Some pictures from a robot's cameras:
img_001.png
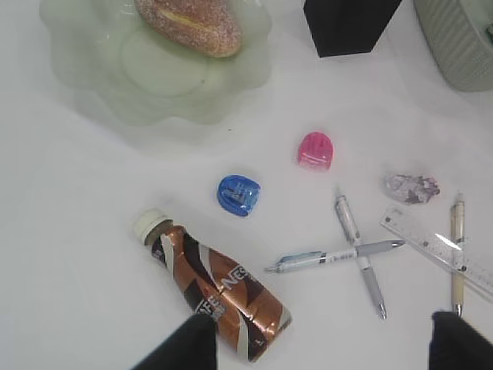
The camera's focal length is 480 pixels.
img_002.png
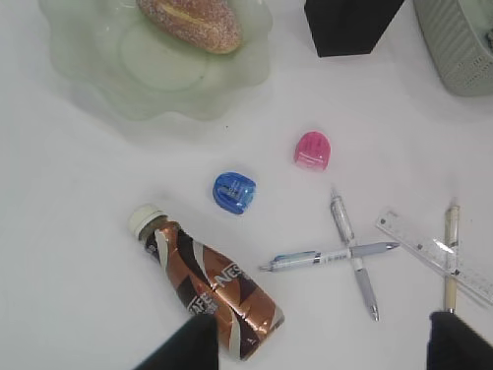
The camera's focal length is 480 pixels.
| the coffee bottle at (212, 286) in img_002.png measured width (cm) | 5.3 |
